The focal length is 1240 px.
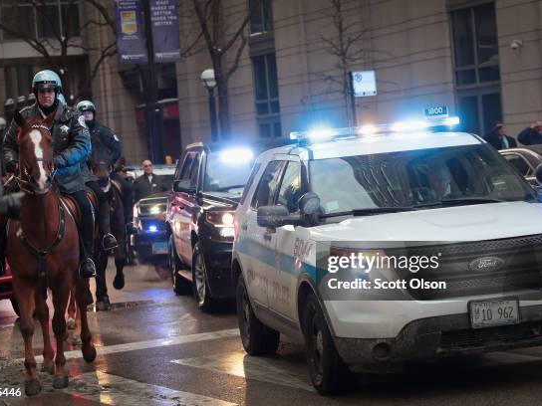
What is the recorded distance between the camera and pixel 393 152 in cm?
1020

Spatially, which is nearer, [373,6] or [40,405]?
[40,405]

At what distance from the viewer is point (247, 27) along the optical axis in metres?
46.1

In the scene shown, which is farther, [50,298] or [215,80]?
[215,80]

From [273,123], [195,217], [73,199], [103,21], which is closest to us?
[73,199]

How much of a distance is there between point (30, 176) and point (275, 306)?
88.8 inches

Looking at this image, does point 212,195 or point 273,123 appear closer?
point 212,195

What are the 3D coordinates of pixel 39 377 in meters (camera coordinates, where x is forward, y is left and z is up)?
(10.98, 2.05, -1.55)

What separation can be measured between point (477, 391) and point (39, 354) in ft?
17.2

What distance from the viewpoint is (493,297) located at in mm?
8599

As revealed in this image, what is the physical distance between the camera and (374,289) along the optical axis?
28.3 feet

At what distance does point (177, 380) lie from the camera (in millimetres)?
10369

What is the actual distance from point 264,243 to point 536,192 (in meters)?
2.30

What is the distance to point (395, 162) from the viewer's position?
397 inches

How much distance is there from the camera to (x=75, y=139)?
1114 centimetres

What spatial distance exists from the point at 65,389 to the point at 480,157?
3975 mm

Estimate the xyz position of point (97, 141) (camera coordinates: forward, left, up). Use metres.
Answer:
(15.16, 2.12, 0.75)

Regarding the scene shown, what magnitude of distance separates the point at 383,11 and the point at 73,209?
27.1 metres

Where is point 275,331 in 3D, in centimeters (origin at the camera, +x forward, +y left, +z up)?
(1131, -4, -117)

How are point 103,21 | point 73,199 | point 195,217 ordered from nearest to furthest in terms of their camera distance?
point 73,199 < point 195,217 < point 103,21

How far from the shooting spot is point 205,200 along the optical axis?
51.9 feet

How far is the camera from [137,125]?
59763 millimetres

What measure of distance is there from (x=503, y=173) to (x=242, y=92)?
37162mm
